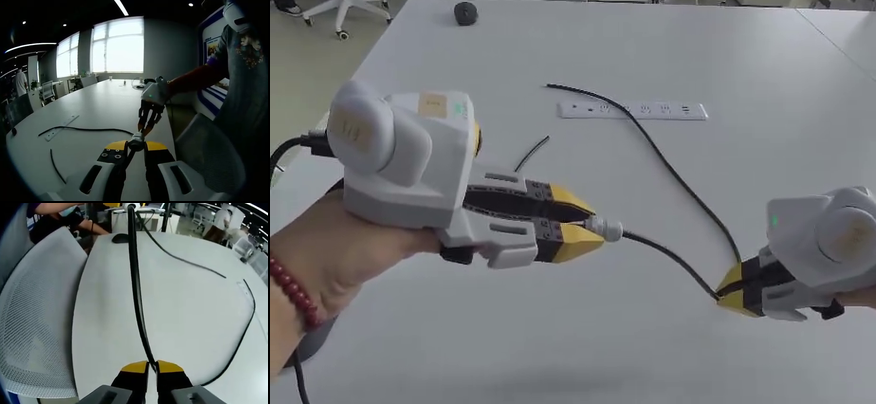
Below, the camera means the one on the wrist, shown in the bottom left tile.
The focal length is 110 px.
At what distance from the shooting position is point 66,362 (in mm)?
166

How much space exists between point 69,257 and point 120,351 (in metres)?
0.314

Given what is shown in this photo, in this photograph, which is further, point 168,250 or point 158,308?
point 168,250

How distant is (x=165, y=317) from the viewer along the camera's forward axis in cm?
21.0

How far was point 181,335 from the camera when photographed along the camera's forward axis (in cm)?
18.7

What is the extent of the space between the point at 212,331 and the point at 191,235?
3838mm

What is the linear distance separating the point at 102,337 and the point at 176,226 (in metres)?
2.131

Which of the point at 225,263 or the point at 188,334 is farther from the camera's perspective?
the point at 225,263

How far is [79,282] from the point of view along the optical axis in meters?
0.308

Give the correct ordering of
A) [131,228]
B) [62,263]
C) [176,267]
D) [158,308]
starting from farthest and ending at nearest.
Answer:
[176,267], [62,263], [158,308], [131,228]

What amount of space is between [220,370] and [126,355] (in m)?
0.193

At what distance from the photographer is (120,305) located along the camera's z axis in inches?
9.01

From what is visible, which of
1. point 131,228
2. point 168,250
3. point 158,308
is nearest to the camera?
point 131,228

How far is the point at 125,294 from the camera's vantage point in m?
0.246

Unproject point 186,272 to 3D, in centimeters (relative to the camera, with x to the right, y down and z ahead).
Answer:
(16.1, -10.0, 30.0)

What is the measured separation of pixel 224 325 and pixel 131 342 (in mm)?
223

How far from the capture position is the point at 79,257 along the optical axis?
32.5 centimetres

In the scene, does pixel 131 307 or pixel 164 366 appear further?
pixel 131 307

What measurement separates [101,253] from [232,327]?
482 mm

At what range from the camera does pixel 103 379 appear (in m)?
0.143

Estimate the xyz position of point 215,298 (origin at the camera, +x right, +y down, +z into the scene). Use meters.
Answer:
(0.225, -0.018, 0.241)

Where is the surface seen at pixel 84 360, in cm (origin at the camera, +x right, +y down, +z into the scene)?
(-9.2, 9.9, 16.1)

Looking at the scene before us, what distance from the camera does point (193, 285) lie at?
0.266m
